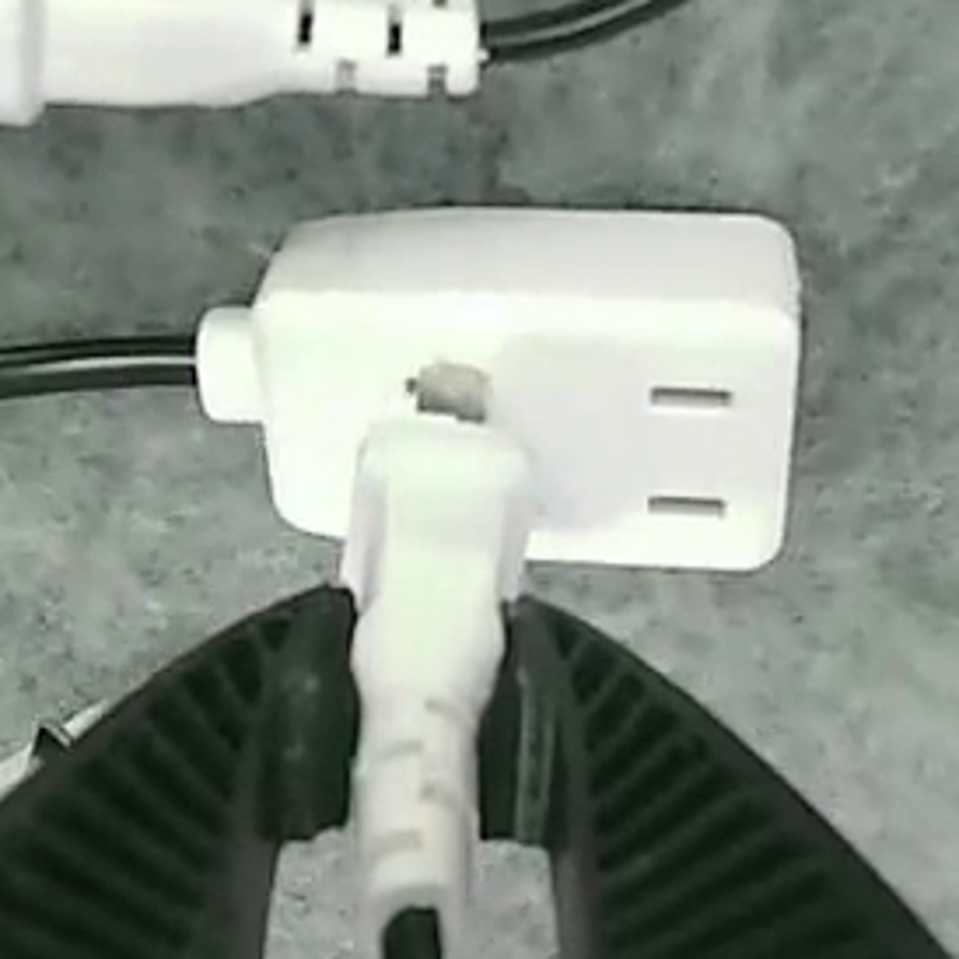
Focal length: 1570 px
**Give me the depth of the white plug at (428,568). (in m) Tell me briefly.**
Approximately 0.128 m.

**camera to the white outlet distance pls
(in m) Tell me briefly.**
0.139 m.

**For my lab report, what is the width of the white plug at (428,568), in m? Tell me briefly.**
0.011 m

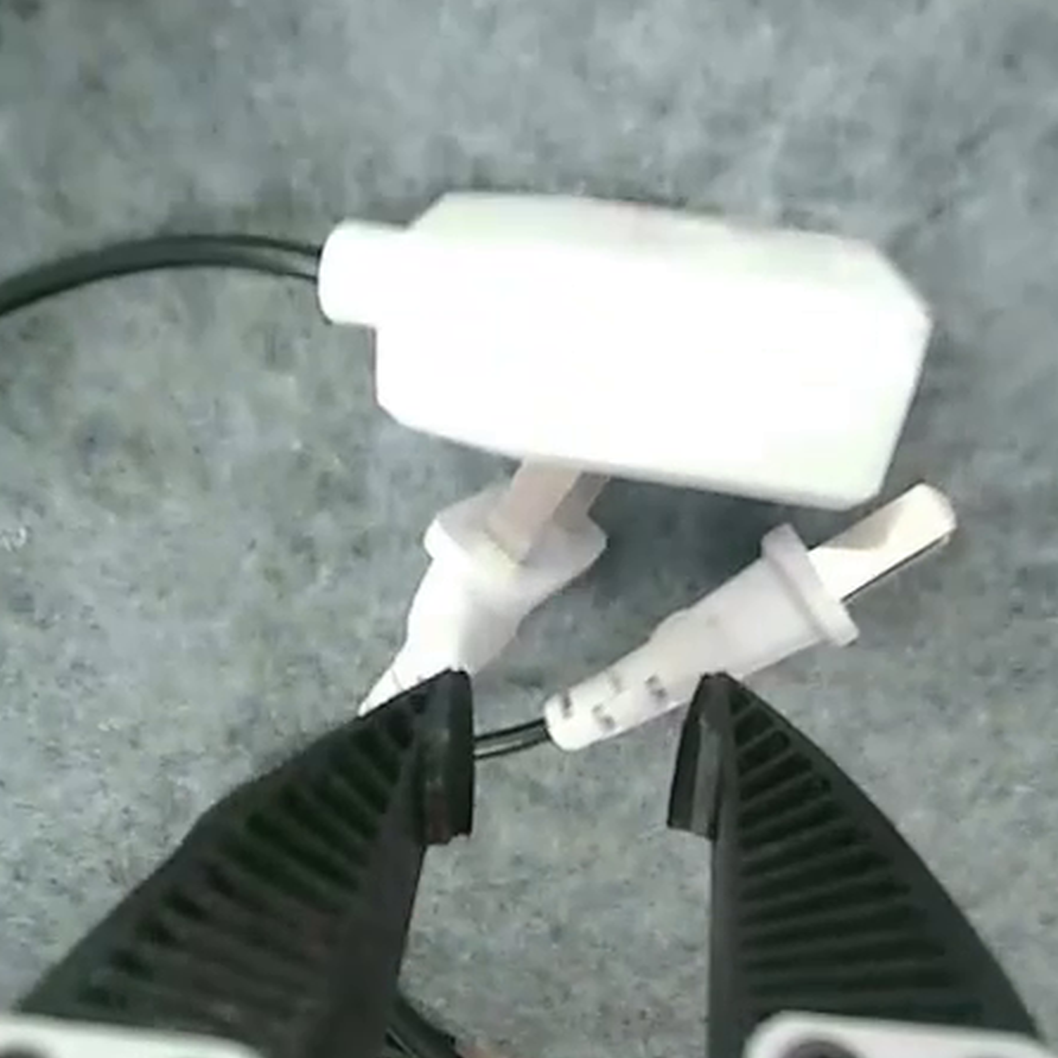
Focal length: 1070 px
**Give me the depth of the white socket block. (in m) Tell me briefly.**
Approximately 0.098 m.

